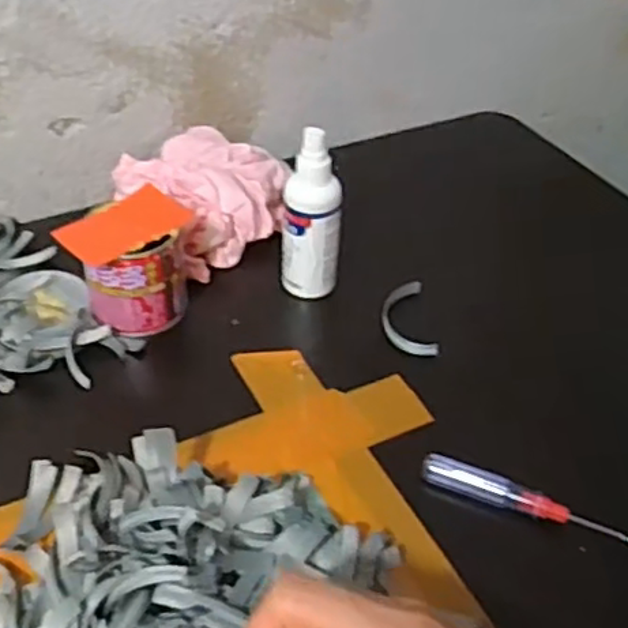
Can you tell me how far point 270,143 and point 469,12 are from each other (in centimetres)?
23.3

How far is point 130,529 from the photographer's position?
0.411m

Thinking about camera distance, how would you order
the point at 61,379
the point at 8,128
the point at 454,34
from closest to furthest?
the point at 61,379, the point at 8,128, the point at 454,34

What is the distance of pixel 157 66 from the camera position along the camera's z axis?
2.005 feet

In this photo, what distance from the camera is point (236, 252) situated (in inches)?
23.80

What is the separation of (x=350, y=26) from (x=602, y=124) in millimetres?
378

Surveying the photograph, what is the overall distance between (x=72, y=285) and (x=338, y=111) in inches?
12.01

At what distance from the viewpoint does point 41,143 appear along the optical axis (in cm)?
60.6

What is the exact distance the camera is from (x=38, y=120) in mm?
593

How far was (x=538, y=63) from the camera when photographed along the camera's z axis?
809 mm

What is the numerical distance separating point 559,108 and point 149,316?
1.795 ft

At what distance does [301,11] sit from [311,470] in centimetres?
38.5

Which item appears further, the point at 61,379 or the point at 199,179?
the point at 199,179

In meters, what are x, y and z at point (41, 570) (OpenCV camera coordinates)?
(-0.135, 0.125, 0.415)

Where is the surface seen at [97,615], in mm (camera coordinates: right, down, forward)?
(-97, 133, 376)

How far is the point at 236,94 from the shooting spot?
661mm

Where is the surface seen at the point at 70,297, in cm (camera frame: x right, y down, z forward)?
(-16.7, -1.3, 55.1)

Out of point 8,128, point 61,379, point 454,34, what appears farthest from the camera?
point 454,34

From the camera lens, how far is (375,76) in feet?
2.381

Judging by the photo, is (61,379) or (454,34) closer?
(61,379)

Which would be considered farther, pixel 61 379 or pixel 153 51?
pixel 153 51

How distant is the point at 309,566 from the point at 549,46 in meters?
0.618

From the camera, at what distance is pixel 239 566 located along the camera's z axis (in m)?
0.413
